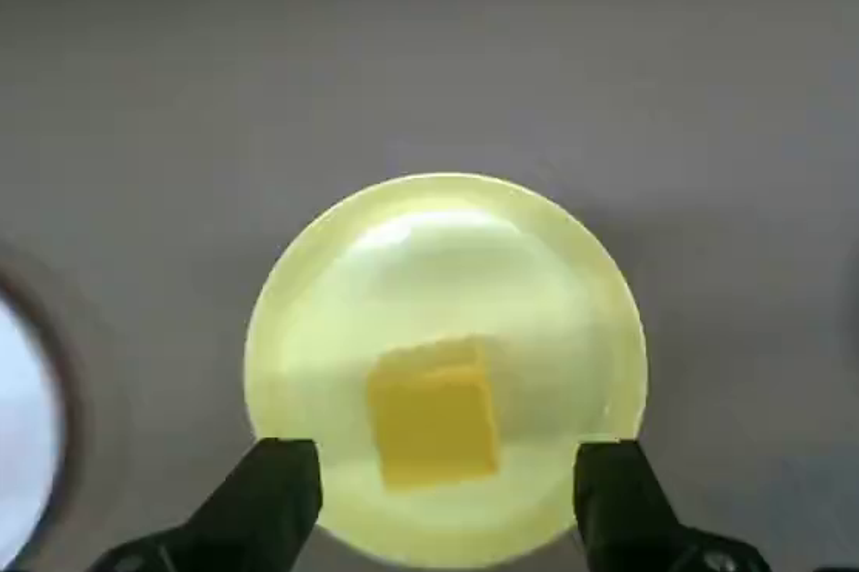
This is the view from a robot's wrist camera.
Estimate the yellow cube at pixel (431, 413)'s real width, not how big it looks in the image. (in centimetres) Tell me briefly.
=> The yellow cube at pixel (431, 413) measures 4.8 centimetres across.
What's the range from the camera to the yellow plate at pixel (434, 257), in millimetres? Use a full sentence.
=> The yellow plate at pixel (434, 257) sits 284 millimetres from the camera.
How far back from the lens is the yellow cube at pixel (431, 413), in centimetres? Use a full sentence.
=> Looking through the camera, the yellow cube at pixel (431, 413) is about 23.8 centimetres away.
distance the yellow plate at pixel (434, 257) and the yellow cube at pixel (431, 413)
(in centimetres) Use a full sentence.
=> As the crow flies, the yellow plate at pixel (434, 257) to the yellow cube at pixel (431, 413) is 7.7 centimetres.
